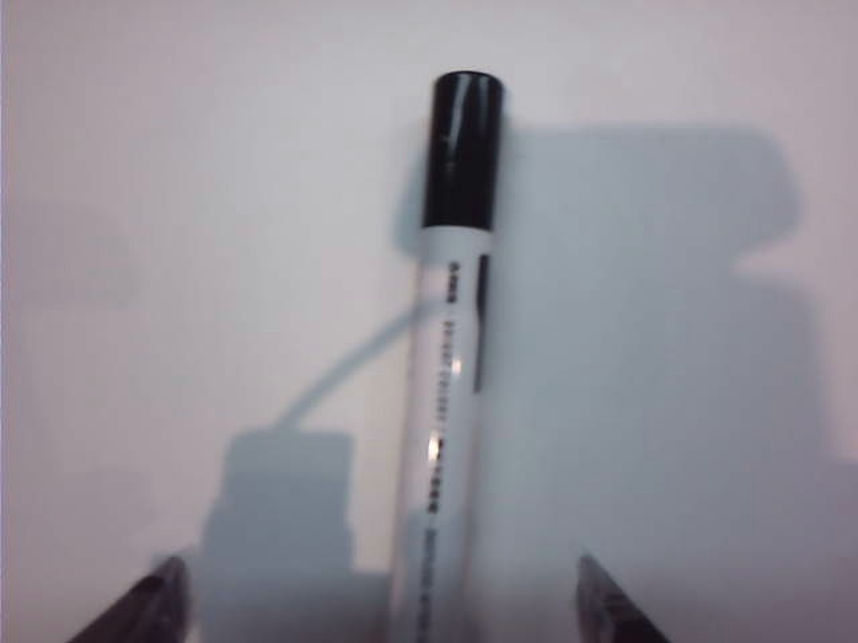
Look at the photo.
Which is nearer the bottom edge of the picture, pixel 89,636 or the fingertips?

Pixel 89,636 is closer to the bottom edge than the fingertips.

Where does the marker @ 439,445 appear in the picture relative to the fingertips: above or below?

The marker @ 439,445 appears above the fingertips in the picture.

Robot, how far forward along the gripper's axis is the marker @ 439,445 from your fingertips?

Still 27 millimetres.

